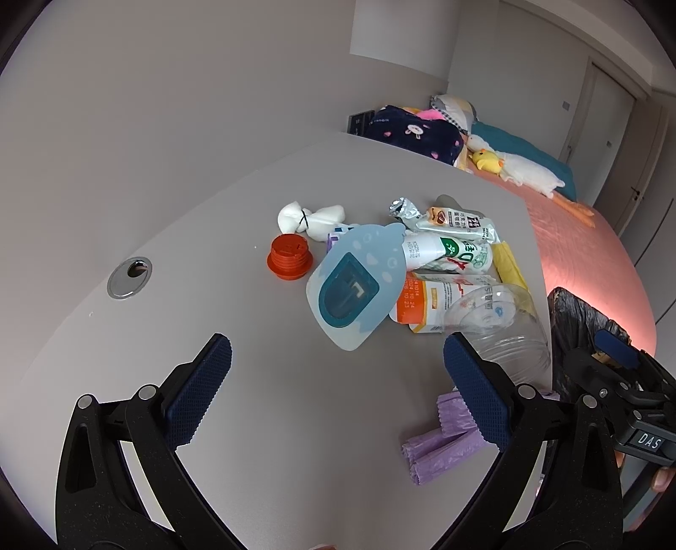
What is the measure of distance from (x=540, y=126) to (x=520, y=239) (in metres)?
2.98

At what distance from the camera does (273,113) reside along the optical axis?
1.237ft

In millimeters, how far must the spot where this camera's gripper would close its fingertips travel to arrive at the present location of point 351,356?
84

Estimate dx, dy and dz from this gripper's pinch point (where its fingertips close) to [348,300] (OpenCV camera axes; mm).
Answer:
(7, -10, 82)

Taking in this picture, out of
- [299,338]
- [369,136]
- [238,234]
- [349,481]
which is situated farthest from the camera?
[369,136]

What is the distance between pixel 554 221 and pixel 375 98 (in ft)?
3.92

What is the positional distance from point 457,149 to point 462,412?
729 mm

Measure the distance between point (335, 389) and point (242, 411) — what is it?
0.239 feet

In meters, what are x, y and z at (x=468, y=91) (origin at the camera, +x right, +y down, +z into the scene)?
(1.416, -1.968, 2.120)

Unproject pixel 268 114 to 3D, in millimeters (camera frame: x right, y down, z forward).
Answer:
(-118, -259, 369)

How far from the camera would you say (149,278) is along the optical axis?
0.23 metres

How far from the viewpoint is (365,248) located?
0.21 m

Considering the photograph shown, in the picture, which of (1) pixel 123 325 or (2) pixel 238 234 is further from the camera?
(2) pixel 238 234

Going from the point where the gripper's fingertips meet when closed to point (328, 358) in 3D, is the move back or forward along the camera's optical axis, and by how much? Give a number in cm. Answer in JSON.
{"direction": "forward", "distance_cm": 7.3}

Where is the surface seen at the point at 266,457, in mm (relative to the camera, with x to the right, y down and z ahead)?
(-51, 130, 142)

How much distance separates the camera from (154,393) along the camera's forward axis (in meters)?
0.06

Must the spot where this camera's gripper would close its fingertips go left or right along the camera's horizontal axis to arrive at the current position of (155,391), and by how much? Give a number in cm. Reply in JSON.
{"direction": "left", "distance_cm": 5.9}

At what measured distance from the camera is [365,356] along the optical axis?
0.680 feet

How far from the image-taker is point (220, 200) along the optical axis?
1.115 ft

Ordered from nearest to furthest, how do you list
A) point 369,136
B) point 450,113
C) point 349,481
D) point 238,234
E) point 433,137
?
1. point 349,481
2. point 238,234
3. point 433,137
4. point 369,136
5. point 450,113

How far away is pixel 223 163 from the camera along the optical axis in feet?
1.11

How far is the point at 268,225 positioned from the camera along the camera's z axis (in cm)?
31.1

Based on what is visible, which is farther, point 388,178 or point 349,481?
point 388,178

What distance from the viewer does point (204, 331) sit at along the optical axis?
0.669 ft

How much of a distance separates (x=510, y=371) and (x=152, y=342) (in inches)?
11.65

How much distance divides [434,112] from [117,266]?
892 mm

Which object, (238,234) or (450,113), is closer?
(238,234)
